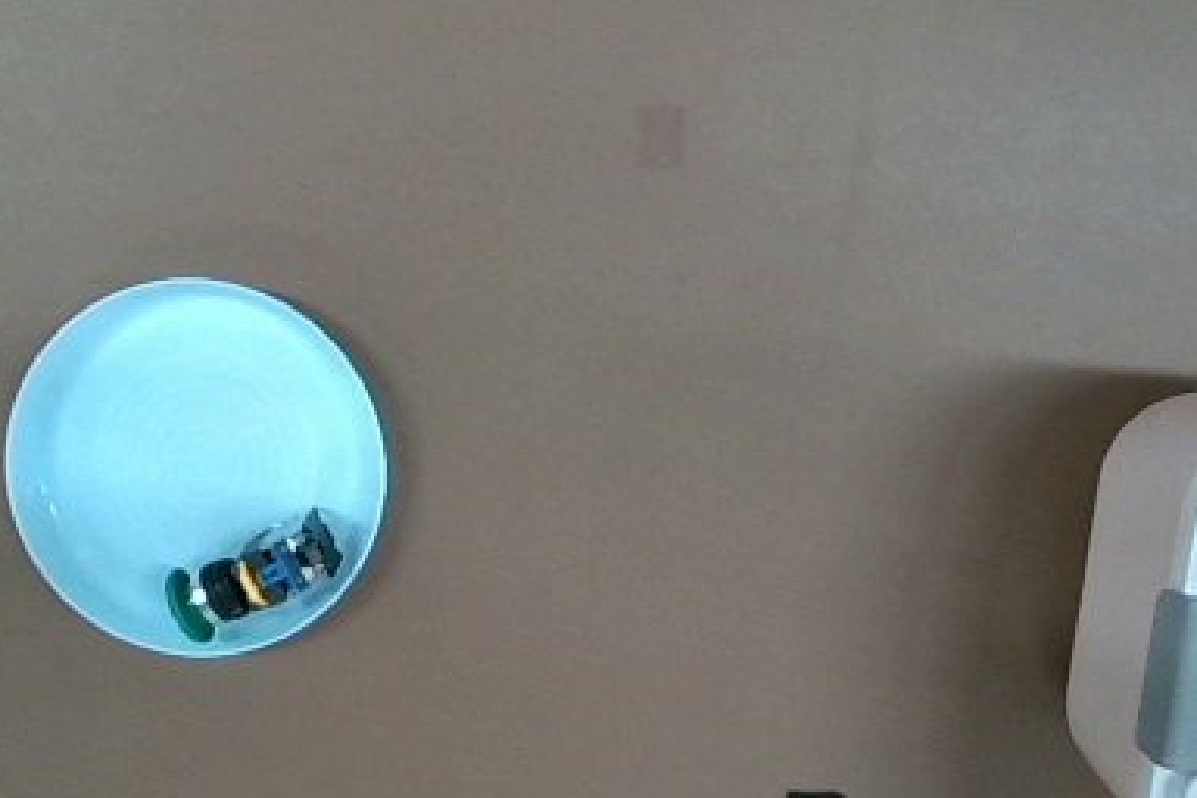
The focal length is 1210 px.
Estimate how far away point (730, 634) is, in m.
0.596
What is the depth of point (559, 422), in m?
0.587
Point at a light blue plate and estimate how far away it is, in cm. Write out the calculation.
Pixel: (185, 416)
Endpoints: (7, 467), (384, 467)
Apparent size = 384 - 7 = 377 px
Physical size ~ 18.3 cm
Depth = focal length * physical size / apparent size = 1210 * 18.3 / 377 = 58.7 cm
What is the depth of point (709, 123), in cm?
56.9
